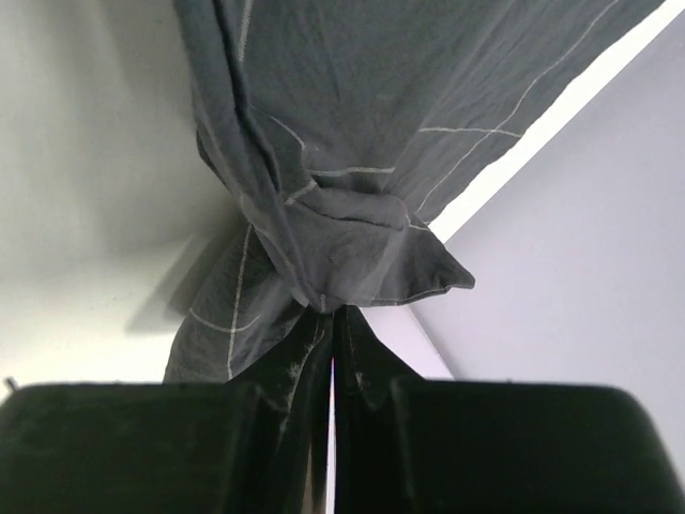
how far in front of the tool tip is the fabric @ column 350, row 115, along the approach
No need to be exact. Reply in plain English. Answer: The fabric is 3 cm ahead.
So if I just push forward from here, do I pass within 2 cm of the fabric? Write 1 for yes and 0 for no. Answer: 0
